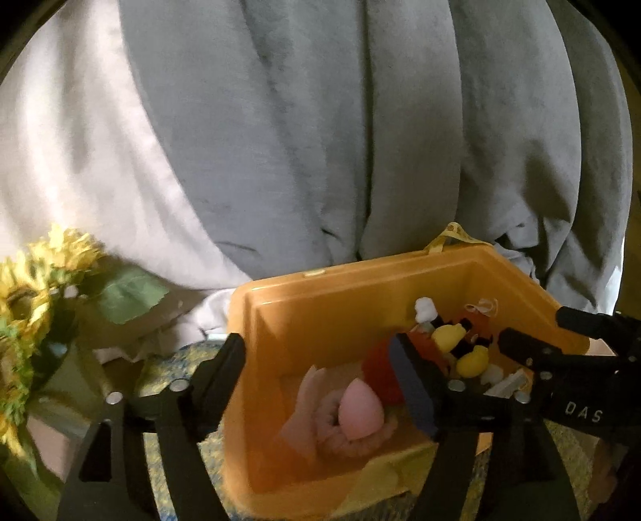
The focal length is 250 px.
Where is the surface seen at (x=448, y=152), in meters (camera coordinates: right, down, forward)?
(0.134, -0.123, 0.204)

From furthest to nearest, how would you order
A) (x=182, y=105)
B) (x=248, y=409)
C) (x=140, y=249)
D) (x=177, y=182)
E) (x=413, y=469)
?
(x=177, y=182)
(x=140, y=249)
(x=182, y=105)
(x=248, y=409)
(x=413, y=469)

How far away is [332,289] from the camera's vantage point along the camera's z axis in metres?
0.232

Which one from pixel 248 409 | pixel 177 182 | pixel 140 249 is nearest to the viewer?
pixel 248 409

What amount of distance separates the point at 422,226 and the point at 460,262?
6.2 centimetres

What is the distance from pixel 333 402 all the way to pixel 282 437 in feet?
0.193

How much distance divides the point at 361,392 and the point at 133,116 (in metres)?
0.382

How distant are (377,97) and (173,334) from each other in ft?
1.365

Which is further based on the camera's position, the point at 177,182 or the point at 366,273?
the point at 177,182

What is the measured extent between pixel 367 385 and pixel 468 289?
0.607 ft

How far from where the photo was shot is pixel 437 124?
18.3 centimetres

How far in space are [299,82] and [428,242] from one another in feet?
0.726

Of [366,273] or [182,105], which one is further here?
[366,273]

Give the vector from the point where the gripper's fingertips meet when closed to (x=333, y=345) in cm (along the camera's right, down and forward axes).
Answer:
(1.8, 4.6, 13.4)

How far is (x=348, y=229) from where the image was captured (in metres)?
0.273

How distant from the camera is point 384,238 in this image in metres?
0.266

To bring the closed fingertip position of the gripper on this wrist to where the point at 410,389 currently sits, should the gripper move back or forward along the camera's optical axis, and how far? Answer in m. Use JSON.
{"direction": "back", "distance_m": 0.049}

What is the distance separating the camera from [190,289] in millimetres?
311

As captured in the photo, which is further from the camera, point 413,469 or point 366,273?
point 366,273

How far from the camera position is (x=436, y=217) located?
0.835ft

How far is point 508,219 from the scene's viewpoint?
28.6cm

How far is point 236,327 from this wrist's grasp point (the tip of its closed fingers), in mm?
80

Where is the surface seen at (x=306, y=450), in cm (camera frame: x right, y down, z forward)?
(-0.9, 14.3, 16.0)

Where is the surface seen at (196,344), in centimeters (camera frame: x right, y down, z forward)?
(-17.5, 10.3, 31.4)

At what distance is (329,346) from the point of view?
0.868 ft

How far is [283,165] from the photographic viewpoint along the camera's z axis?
0.203 meters

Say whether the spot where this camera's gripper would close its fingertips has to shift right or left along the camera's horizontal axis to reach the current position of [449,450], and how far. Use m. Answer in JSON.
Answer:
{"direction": "right", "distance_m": 0.036}
